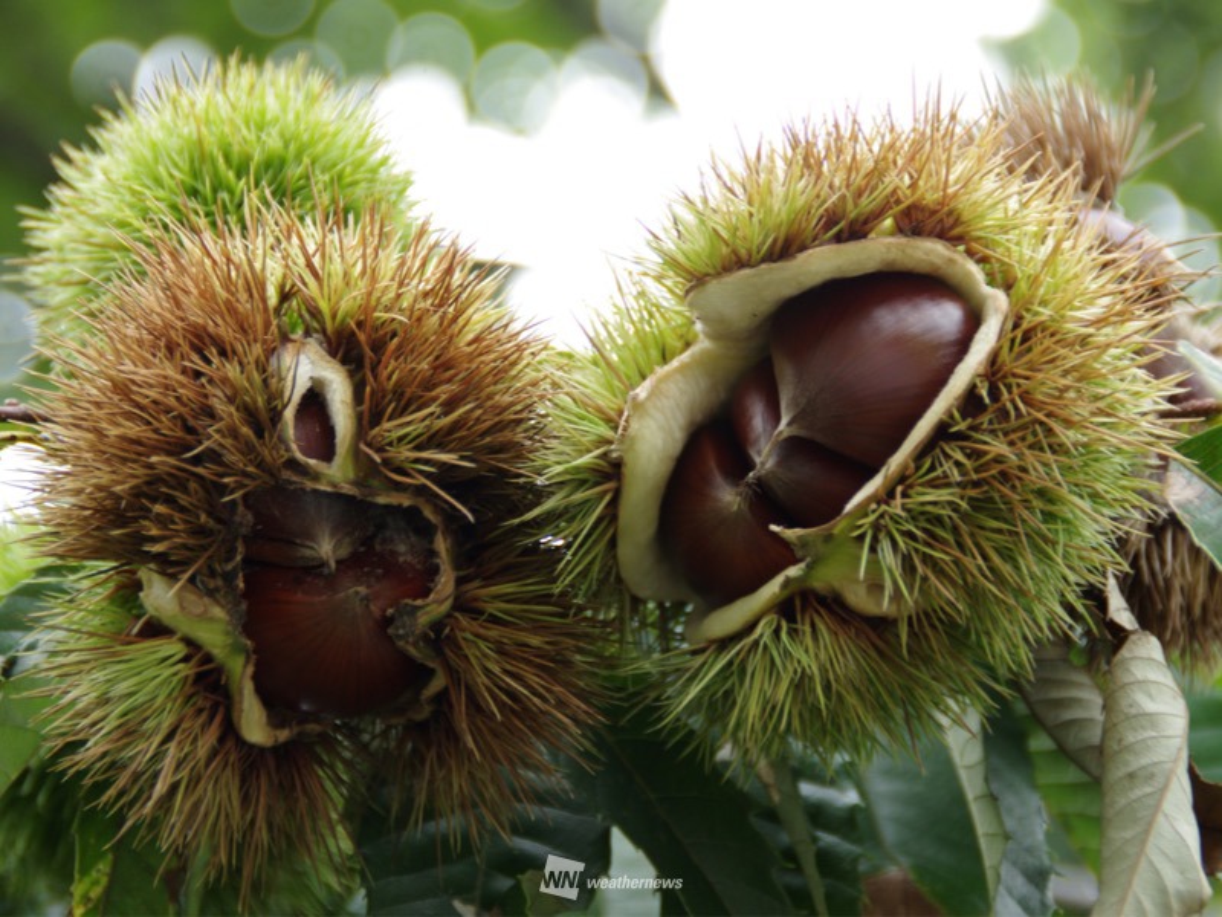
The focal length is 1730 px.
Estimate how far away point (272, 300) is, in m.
0.209
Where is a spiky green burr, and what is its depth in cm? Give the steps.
Location: (304, 538)
Endpoints: (281, 208), (318, 859)
Apparent size = sqrt((318 - 281)^2 + (859 - 208)^2) = 652 px
True size: about 7.9 cm
Depth = focal length * true size / apparent size = 1730 * 7.9 / 652 = 21.0 cm
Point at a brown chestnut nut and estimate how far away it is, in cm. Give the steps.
Location: (866, 359)
Endpoints: (782, 422), (958, 294)
Apparent size = sqrt((958 - 782)^2 + (422 - 294)^2) = 218 px
True size: about 2.6 cm
Depth = focal length * true size / apparent size = 1730 * 2.6 / 218 = 20.6 cm
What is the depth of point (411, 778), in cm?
22.4
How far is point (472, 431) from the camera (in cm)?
21.2
